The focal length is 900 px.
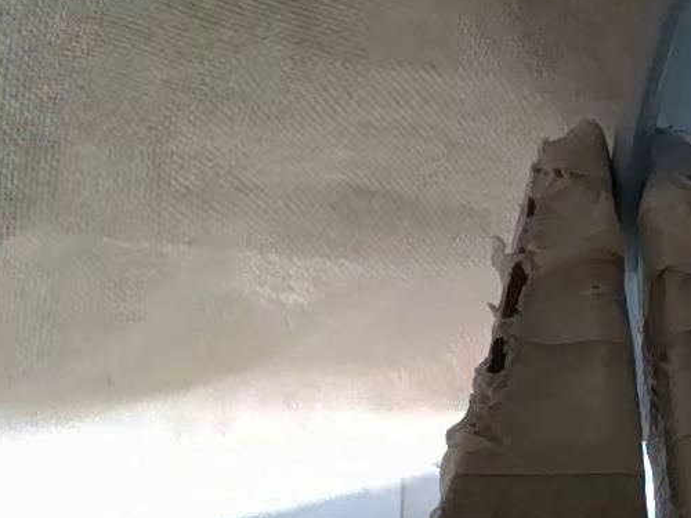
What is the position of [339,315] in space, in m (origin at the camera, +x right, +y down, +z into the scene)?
(0.000, 0.011, 0.191)

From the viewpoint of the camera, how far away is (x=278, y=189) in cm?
15.8

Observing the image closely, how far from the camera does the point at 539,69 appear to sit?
14.9 centimetres

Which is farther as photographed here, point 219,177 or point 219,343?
point 219,343

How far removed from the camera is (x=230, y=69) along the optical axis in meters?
0.141

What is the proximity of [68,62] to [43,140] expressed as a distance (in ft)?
0.043

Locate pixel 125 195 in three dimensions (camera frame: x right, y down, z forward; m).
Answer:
(-0.033, -0.010, 0.152)

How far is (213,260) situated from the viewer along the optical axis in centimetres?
16.8

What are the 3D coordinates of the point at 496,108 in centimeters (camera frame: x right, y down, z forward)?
(2.6, -2.6, 15.2)

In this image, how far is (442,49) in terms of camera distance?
144 millimetres

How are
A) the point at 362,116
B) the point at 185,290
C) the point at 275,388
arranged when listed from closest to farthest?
the point at 362,116, the point at 185,290, the point at 275,388

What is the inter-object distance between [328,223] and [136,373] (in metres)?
0.054

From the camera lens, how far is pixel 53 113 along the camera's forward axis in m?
0.139

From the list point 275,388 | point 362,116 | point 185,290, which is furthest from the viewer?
point 275,388

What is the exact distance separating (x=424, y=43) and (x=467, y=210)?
3.8 centimetres

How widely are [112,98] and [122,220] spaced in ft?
0.076

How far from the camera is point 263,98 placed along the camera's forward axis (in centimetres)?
14.5

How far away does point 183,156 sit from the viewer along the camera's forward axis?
0.149m

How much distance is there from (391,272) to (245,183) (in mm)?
39

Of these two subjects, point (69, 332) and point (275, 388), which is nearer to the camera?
point (69, 332)

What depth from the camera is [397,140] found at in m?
0.155
